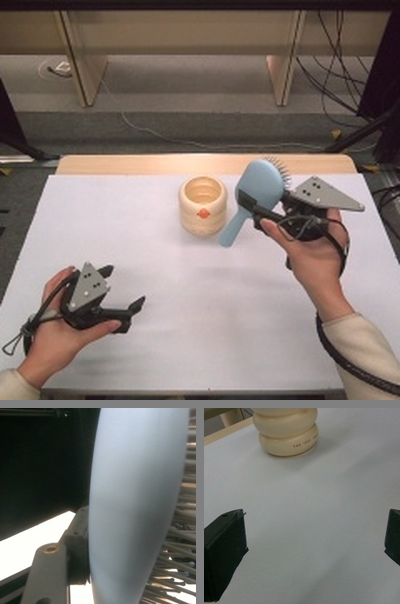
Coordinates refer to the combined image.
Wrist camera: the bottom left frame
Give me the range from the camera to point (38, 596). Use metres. 0.053
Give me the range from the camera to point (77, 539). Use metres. 0.075
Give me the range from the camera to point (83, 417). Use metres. 1.378
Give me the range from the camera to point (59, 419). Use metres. 1.338
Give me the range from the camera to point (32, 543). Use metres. 0.497
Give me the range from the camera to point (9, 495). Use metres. 1.242
